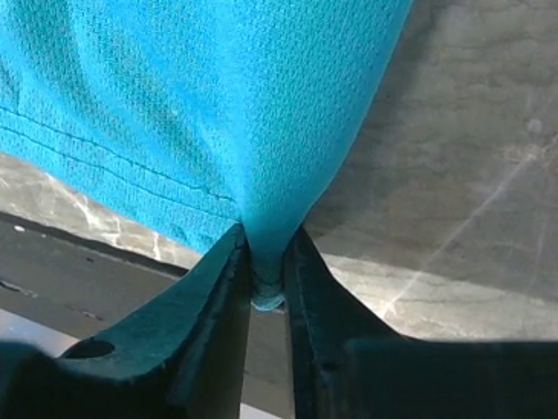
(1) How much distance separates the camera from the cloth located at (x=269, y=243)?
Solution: I'd say 5.1 inches.
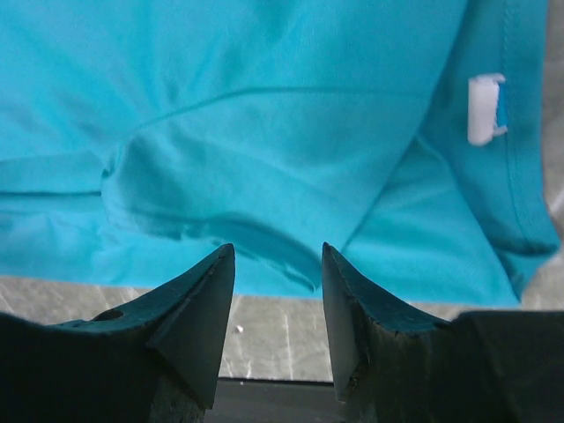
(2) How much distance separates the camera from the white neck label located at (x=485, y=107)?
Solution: I'd say 5.8 inches.
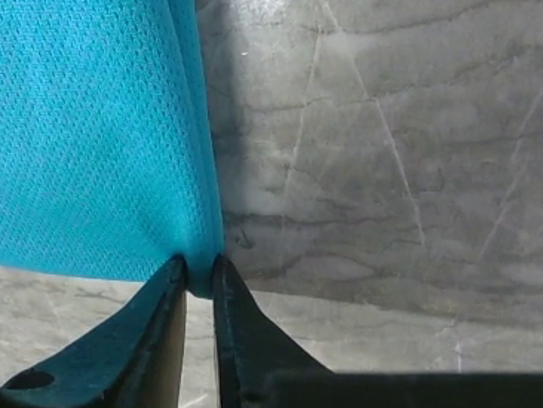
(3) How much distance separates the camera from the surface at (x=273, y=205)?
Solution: I'd say 5.1 inches.
